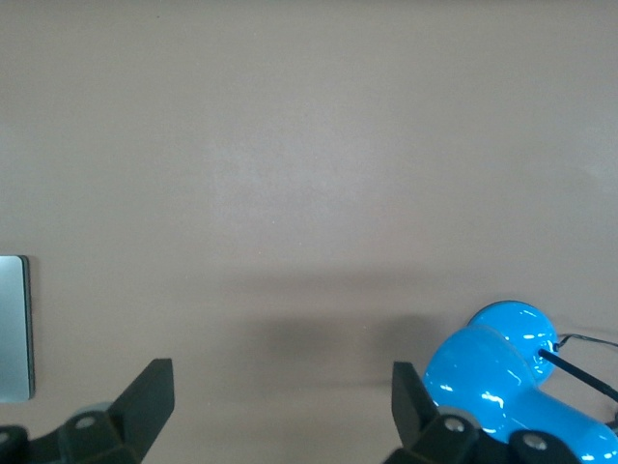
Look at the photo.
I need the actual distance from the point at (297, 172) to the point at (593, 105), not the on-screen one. As the crow flies, the point at (297, 172) to the point at (593, 105) is 0.438 m.
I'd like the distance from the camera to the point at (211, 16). The point at (211, 16) lies at roughly 0.521 m from the camera.
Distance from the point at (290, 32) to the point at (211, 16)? The distance from the point at (211, 16) to the point at (290, 32) is 0.112 m.
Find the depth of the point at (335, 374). The camera sees the point at (335, 374) at a depth of 0.549 m.
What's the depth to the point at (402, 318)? The point at (402, 318) is at a depth of 0.546 m.
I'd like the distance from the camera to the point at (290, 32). The point at (290, 32) is at a depth of 0.523 m.
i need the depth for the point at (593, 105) The point at (593, 105) lies at roughly 0.535 m from the camera.
